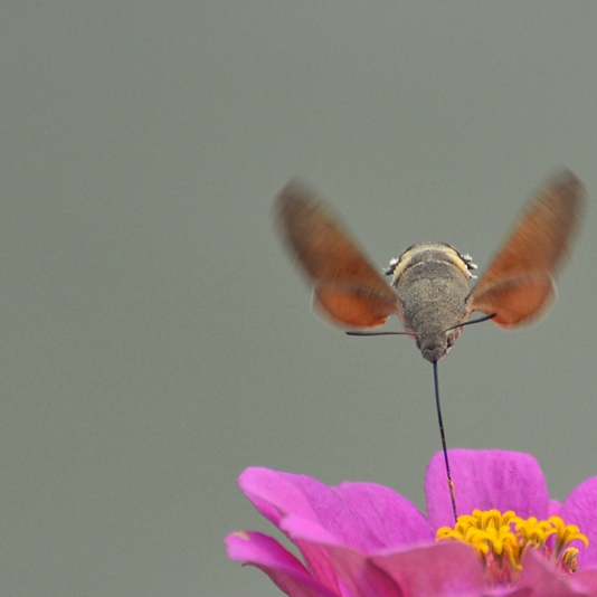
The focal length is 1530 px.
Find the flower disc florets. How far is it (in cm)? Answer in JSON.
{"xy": [514, 541], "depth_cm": 20.3}
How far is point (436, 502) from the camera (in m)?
0.22
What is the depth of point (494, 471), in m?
0.23
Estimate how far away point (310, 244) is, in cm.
20.0
